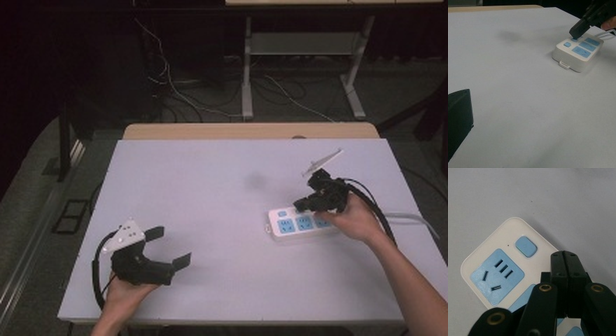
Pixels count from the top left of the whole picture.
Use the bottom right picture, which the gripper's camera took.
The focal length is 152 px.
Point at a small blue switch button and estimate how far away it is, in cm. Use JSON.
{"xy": [526, 246], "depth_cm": 12.1}
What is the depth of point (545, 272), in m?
0.097
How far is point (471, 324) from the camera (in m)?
0.141
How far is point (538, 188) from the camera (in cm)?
17.0
